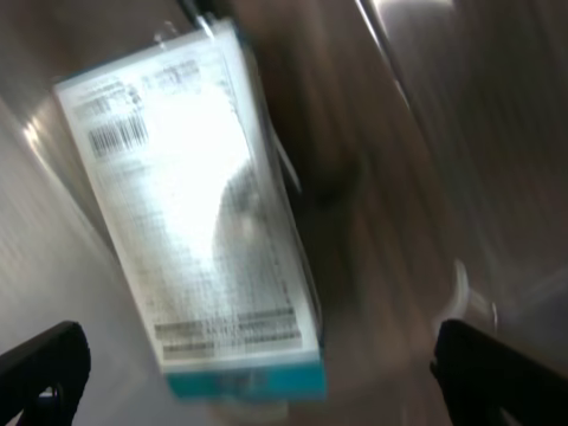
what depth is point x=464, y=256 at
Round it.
8 inches
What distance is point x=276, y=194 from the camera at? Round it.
6 inches
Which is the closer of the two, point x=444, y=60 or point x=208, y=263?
point x=208, y=263
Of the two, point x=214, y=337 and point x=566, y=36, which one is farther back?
point x=566, y=36
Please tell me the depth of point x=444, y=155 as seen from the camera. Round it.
8 inches
